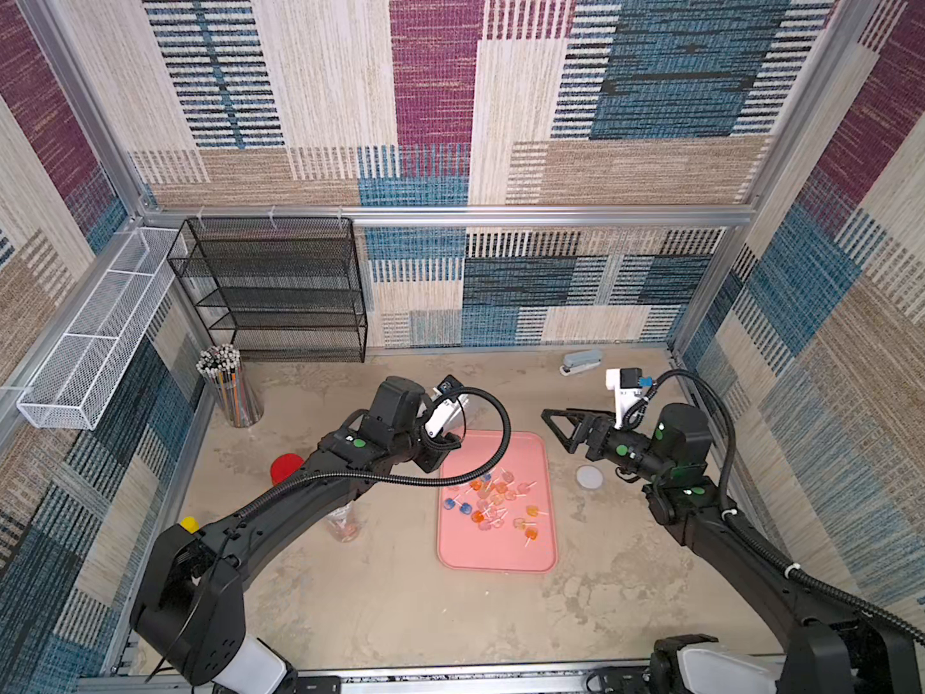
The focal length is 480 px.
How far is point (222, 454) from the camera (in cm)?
105.1
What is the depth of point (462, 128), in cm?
85.3
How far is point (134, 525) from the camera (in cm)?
92.6
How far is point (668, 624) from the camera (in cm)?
82.6
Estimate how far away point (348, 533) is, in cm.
89.9
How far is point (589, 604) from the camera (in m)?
0.844
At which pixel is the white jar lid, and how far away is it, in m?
(587, 476), 1.005 m
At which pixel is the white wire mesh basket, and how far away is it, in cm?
(137, 273), 89.4 cm
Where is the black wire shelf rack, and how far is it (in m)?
(273, 289), 1.125 m
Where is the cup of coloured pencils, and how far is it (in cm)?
(223, 363), 95.9 cm
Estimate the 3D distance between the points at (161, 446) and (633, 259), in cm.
110.8
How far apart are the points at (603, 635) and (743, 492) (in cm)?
47.5
